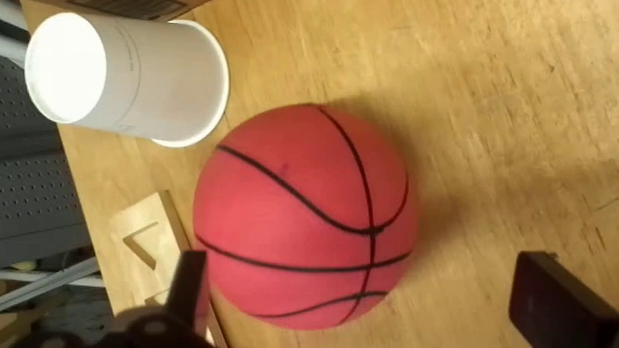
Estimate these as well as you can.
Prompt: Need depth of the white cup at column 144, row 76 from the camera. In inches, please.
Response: 12.5

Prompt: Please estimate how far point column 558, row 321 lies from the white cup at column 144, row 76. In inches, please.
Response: 9.8

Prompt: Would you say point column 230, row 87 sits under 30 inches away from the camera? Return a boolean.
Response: True

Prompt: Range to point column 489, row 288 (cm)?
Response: 33.2

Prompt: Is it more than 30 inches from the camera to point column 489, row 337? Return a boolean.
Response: False

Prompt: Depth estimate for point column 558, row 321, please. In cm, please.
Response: 14.2

